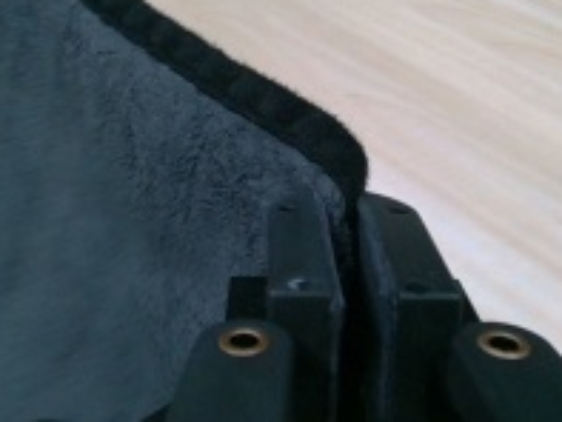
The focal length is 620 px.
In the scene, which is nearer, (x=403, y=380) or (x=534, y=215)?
(x=403, y=380)

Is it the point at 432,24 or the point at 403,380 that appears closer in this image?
the point at 403,380

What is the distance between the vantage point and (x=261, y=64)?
0.913ft

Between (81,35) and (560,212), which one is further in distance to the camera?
(560,212)

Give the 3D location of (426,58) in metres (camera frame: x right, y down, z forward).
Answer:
(0.064, -0.067, 0.271)

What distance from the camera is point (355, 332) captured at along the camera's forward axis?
0.289 ft

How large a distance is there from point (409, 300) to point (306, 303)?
0.039 ft

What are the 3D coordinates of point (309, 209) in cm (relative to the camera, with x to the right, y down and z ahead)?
(0.4, 0.0, 9.5)

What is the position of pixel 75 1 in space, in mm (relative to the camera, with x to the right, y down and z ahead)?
(-55, -56, 164)

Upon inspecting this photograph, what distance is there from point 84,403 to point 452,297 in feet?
0.467

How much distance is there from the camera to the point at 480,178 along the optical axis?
0.746ft

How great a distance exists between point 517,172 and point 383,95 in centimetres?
6.4

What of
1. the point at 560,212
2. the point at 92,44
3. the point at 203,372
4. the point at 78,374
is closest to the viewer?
the point at 203,372

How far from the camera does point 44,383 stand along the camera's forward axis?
0.611ft

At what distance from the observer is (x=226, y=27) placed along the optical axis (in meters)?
0.298

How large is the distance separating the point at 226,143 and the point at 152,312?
78mm

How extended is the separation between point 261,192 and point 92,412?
10.3cm

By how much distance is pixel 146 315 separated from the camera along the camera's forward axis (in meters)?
0.185

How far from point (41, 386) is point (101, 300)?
0.099ft

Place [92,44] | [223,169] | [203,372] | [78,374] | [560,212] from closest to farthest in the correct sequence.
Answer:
[203,372], [223,169], [92,44], [78,374], [560,212]

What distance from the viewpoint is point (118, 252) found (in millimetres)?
187

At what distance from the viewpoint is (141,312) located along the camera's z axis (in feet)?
0.608

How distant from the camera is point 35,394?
184 millimetres
